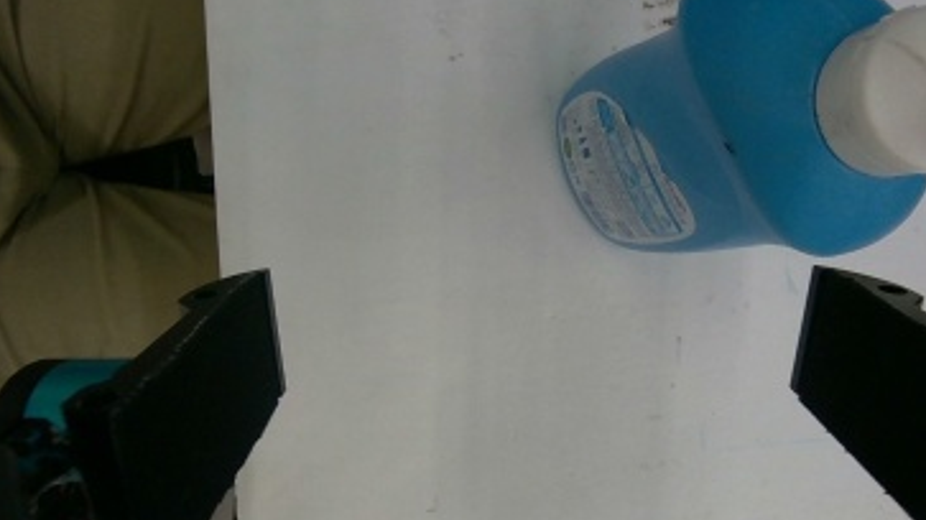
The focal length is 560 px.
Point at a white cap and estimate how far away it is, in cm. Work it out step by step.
Location: (917, 80)
Edge pixels: (917, 8), (917, 172)
Size in the image = 172 - 8 = 164 px
True size ≈ 3.2 cm
Depth = focal length × true size / size in the image = 560 × 3.2 / 164 = 10.9 cm
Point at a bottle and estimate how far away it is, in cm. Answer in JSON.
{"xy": [764, 131], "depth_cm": 13.3}
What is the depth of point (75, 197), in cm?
40.8
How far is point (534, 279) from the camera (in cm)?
29.1
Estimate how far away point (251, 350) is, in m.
0.090
